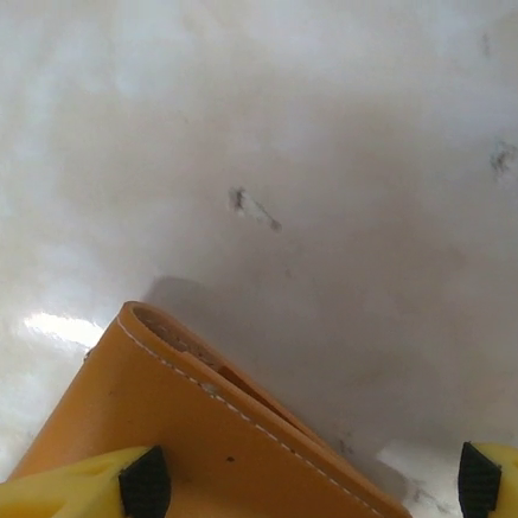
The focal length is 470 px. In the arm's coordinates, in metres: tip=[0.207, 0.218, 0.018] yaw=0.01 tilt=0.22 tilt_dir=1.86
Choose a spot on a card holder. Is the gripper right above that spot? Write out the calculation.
Card holder: pixel (225, 473)
Going straight down, the gripper lands at: (311, 465)
Gap right in the picture ~ -0.016 m
Gap up in the picture ~ 0.003 m
Picture right, in the arm's axes = (cos(yaw), sin(yaw)) = (cos(0.01), sin(0.01)) = (1.000, 0.010)
Picture up, in the arm's axes = (-sin(yaw), cos(yaw)) = (-0.010, 1.000)
Move = gap right * picture right + gap up * picture up = -0.016 * (1.000, 0.010) + 0.003 * (-0.010, 1.000) = (-0.016, 0.003) m
New position = tip + move = (0.207, 0.218) + (-0.016, 0.003) = (0.191, 0.221) m
Length of the move = sqrt((-0.016)**2 + 0.003**2) = 0.016 m
Lined up (within 0.02 m)? 0.016 < 0.02, so yes
